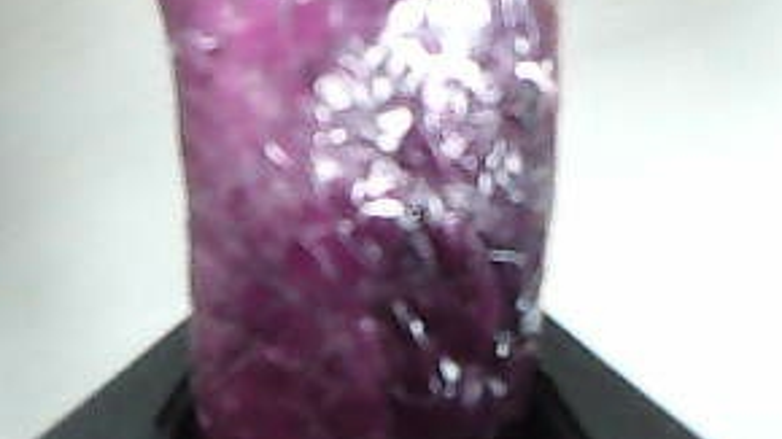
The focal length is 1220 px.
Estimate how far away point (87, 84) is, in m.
0.27
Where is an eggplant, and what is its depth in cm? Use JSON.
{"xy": [349, 65], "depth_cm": 8.4}
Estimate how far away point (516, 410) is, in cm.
9.9
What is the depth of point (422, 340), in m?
0.09
